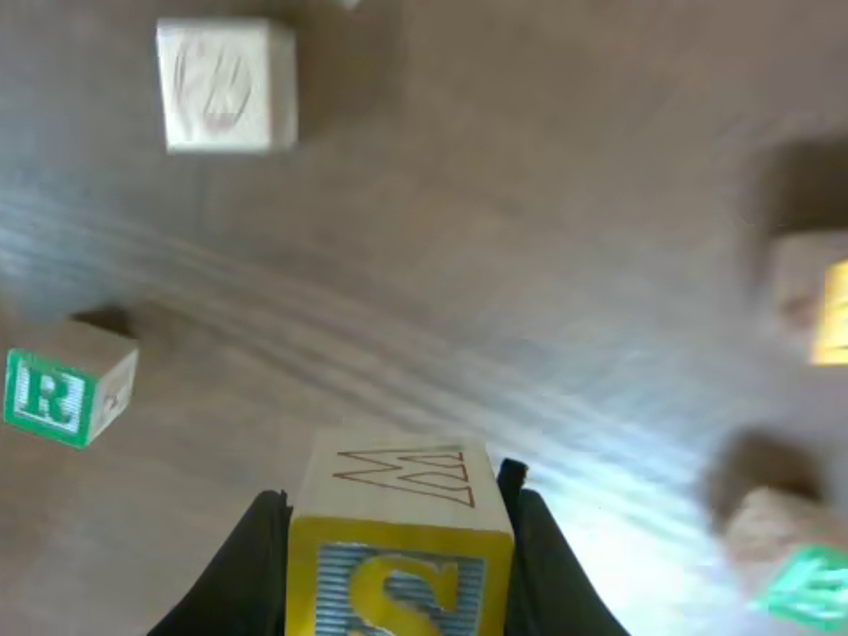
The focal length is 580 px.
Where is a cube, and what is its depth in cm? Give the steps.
Position in the image: (68, 378)
Endpoints: (7, 361), (128, 401)
Size in pixels = √((128 - 7)² + (401 - 361)²) = 127 px
Physical size ≈ 4.2 cm
Distance = focal length · physical size / size in pixels = 580 · 4.2 / 127 = 19.2 cm
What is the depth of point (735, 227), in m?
0.177
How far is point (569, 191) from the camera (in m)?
0.178
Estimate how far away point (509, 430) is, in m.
0.210
